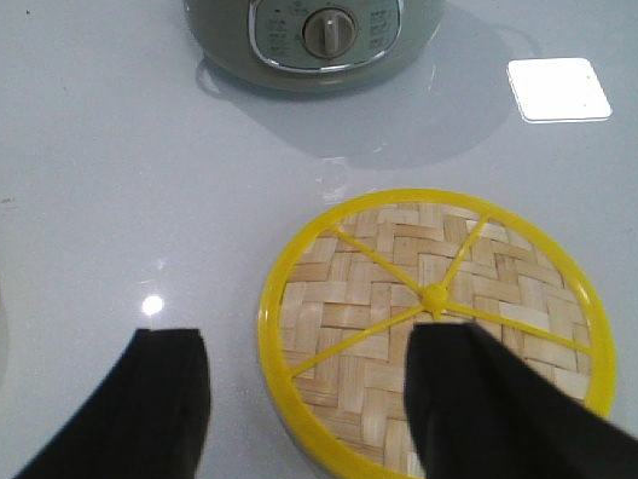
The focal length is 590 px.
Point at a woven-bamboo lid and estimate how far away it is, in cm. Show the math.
Location: (394, 259)
Edges: (279, 410), (569, 259)
Size in pixels = √((569 − 279)² + (410 − 259)²) = 327 px
True size ≈ 21.8 cm
Depth = focal length × true size / size in pixels = 590 × 21.8 / 327 = 39.3 cm
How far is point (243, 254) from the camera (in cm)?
44.0
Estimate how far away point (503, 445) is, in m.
0.080
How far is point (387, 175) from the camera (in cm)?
48.3
